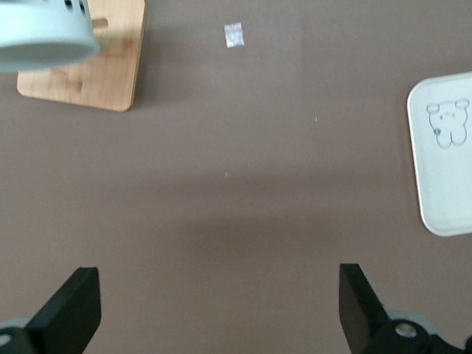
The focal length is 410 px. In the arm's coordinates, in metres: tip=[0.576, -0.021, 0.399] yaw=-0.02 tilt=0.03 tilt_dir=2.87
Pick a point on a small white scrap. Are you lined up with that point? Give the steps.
Small white scrap: pixel (234, 29)
Going straight down, the gripper lands at: (248, 142)
Gap right in the image ~ -0.017 m
Gap up in the image ~ 0.156 m
Image right, in the arm's axes = (cos(yaw), sin(yaw)) = (cos(-0.02), sin(-0.02)) = (1.000, -0.020)
Image up, in the arm's axes = (-sin(yaw), cos(yaw)) = (0.020, 1.000)
Move = gap right * image right + gap up * image up = -0.017 * (1.000, -0.020) + 0.156 * (0.020, 1.000) = (-0.014, 0.156) m
New position = tip + move = (0.576, -0.021) + (-0.014, 0.156) = (0.562, 0.135) m
Distance to move = sqrt((-0.014)**2 + 0.156**2) = 0.157 m
Lined up (within 0.02 m)? 0.157 >= 0.02, so no
